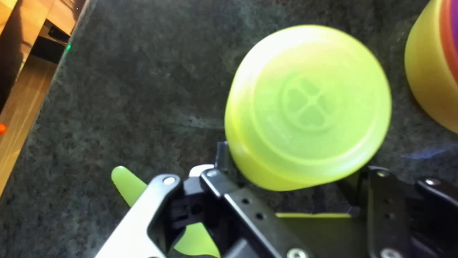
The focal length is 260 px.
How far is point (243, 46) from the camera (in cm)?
18.0
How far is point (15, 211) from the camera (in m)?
0.171
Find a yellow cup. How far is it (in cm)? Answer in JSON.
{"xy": [430, 76], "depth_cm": 14.1}
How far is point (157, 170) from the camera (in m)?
0.171
